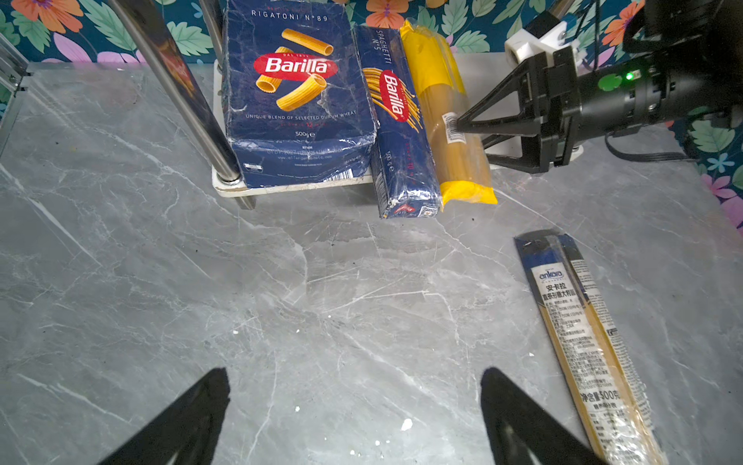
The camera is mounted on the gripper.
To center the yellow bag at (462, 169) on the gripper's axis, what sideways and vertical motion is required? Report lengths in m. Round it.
Right by 0.12 meters / up by 0.02 meters
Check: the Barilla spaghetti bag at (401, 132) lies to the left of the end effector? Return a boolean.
False
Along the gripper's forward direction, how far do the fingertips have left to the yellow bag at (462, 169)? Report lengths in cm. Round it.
22 centimeters
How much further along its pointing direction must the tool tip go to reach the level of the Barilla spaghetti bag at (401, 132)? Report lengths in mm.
240 millimeters
